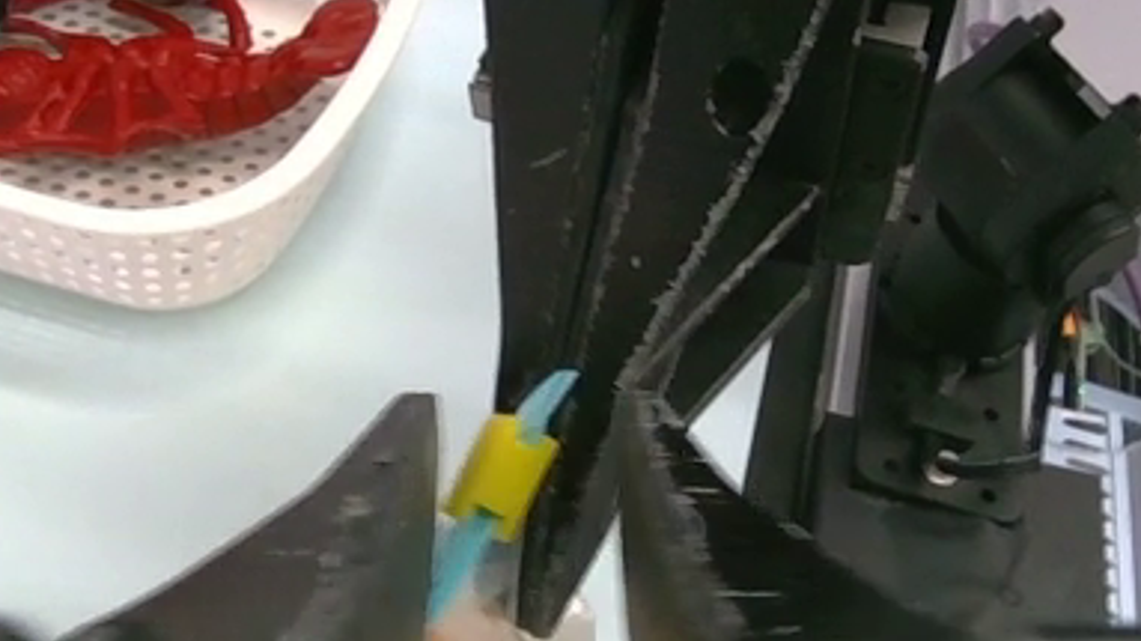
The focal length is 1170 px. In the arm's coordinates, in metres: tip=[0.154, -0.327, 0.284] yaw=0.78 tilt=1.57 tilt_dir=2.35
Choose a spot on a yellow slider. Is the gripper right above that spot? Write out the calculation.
Yellow slider: pixel (501, 466)
Going straight down, the gripper lands at: (521, 433)
Gap right in the image ≈ -0.002 m
Gap up in the image ≈ -0.004 m
Image right, in the arm's axes = (cos(yaw), sin(yaw)) = (cos(0.78), sin(0.78)) = (0.711, 0.703)
Image up, in the arm's axes = (-sin(yaw), cos(yaw)) = (-0.703, 0.711)
Move = gap right * image right + gap up * image up = -0.002 * (0.711, 0.703) + (-0.004) * (-0.703, 0.711) = (0.001, -0.004) m
Target = tip + move = (0.154, -0.327) + (0.001, -0.004) = (0.155, -0.331) m
Distance to move = sqrt(0.001^2 + (-0.004)^2) = 0.004 m
Lined up (within 0.02 m)? 0.004 < 0.02, so yes
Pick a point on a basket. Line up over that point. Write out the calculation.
Basket: pixel (171, 234)
Going straight down, the gripper lands at: (521, 433)
Gap right in the image ≈ -0.104 m
Gap up in the image ≈ 0.190 m
Image right, in the arm's axes = (cos(yaw), sin(yaw)) = (cos(0.78), sin(0.78)) = (0.711, 0.703)
Image up, in the arm's axes = (-sin(yaw), cos(yaw)) = (-0.703, 0.711)
Move = gap right * image right + gap up * image up = -0.104 * (0.711, 0.703) + 0.190 * (-0.703, 0.711) = (-0.208, 0.062) m
Target = tip + move = (0.154, -0.327) + (-0.208, 0.062) = (-0.054, -0.265) m
Distance to move = sqrt((-0.208)^2 + 0.062^2) = 0.217 m
Lined up already (within 0.02 m)? 0.217 >= 0.02, so no
